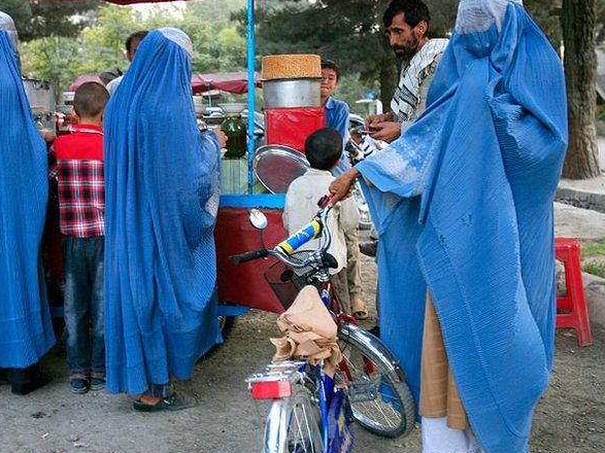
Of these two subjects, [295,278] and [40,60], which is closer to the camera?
[295,278]

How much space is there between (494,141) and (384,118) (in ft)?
5.04

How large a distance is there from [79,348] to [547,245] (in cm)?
235

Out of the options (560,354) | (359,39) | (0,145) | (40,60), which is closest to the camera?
(0,145)

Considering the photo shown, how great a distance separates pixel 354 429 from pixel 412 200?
4.04 feet

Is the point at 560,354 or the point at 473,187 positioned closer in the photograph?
the point at 473,187

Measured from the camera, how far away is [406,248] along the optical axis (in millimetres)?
2656

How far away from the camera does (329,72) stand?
5.96 m

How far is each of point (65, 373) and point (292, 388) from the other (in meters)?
2.28

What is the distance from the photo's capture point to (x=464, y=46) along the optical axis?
8.26ft

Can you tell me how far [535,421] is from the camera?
3.39 m

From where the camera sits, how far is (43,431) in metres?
3.23

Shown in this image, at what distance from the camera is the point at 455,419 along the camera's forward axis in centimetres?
258

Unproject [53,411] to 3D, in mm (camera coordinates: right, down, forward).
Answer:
(-1245, 924, 3465)

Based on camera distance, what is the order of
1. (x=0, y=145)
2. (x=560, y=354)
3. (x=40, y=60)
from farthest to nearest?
(x=40, y=60) > (x=560, y=354) > (x=0, y=145)

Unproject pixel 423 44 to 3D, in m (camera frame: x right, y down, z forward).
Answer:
(0.58, -0.88, 3.51)

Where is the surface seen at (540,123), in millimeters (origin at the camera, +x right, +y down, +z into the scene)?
(800, -349, 2453)

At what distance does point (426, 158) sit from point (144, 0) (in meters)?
3.43

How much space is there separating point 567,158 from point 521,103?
11.2 m

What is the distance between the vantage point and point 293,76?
399 cm

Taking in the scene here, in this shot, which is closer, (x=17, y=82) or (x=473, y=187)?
(x=473, y=187)

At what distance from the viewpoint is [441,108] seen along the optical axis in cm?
251

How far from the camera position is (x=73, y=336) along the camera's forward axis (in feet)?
11.8
